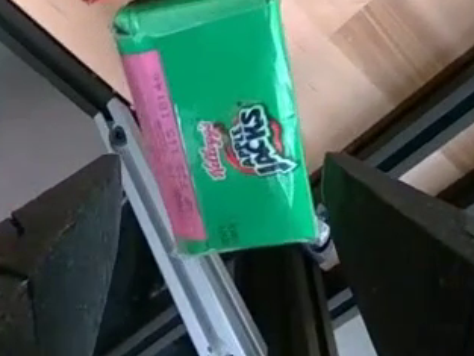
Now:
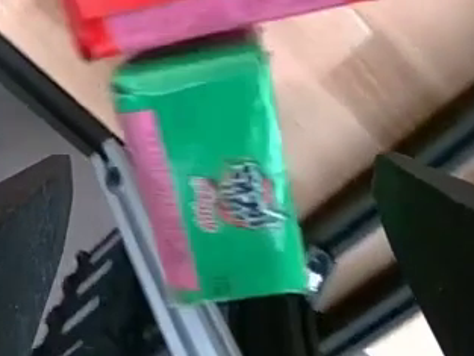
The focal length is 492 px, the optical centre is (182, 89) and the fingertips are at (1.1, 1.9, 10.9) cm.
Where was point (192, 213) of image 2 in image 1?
[200, 160]
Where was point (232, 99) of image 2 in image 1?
[240, 38]
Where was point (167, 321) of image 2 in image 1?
[171, 273]
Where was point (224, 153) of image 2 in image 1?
[232, 96]
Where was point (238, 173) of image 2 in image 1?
[246, 117]
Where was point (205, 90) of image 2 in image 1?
[211, 29]
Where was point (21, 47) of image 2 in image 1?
[24, 6]
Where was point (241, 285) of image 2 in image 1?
[249, 234]
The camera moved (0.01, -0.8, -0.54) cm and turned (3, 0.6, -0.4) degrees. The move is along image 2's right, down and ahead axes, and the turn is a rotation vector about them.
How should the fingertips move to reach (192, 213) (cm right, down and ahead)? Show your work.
Same point in image 1: (200, 160)
Lens distortion: small
Without the rotation = (200, 160) rotated by (-3, -0.6, 0.4) degrees = (194, 187)
Parallax in y = 187 - 213 = -26 px
Pixels from centre = 187 - 89 = 98 px
Depth = (focal length * move down - pixels from centre * move ahead) / parallax = (492 * (-0.8) - 98 * (-0.54)) / (-26) = (-393.6 - (-52.92)) / (-26) = -340.68 / (-26) = 13.1 cm
Right of the camera = (x - centre x) * depth / focal length = (192 - 182) * 13.1 / 492 = 0.3 cm
Down from the camera = (y - centre y) * depth / focal length = (213 - 89) * 13.1 / 492 = 3.3 cm
Offset = (right, down, depth) - fingertips = (0.3, 3.3, 13.1) - (1.1, 1.9, 10.9) = (-0.8, 1.4, 2.2) cm
Between the fingers? no
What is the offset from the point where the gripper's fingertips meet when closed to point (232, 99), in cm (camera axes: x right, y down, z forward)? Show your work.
Same point in image 1: (240, 38)
Lens distortion: small
Without the rotation = (240, 38) rotated by (-3, -0.6, 0.4) degrees = (235, 64)
Parallax in y = 64 - 99 = -35 px
Pixels from centre = 64 - 89 = -25 px
Depth = (focal length * move down - pixels from centre * move ahead) / parallax = (492 * (-0.8) - (-25) * (-0.54)) / (-35) = (-393.6 - 13.5) / (-35) = -407.1 / (-35) = 11.6 cm
Right of the camera = (x - centre x) * depth / focal length = (232 - 182) * 11.6 / 492 = 1.2 cm
Down from the camera = (y - centre y) * depth / focal length = (99 - 89) * 11.6 / 492 = 0.2 cm
Offset = (right, down, depth) - fingertips = (1.2, 0.2, 11.6) - (1.1, 1.9, 10.9) = (0.1, -1.7, 0.7) cm
Between the fingers? maybe
